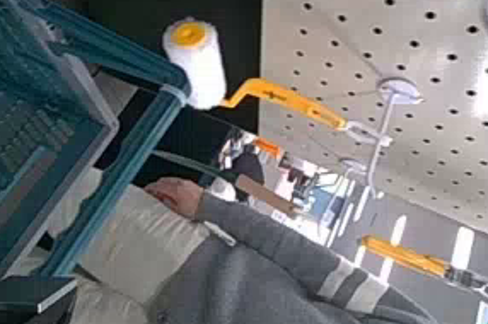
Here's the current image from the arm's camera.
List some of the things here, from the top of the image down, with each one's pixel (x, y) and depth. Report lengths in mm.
1. white paint roller: [190, 43]; 291 mm
2. yellow-handled tool: [258, 87]; 326 mm
3. metal pegboard hook: [395, 91]; 324 mm
4. yellow-handled tool: [427, 265]; 416 mm

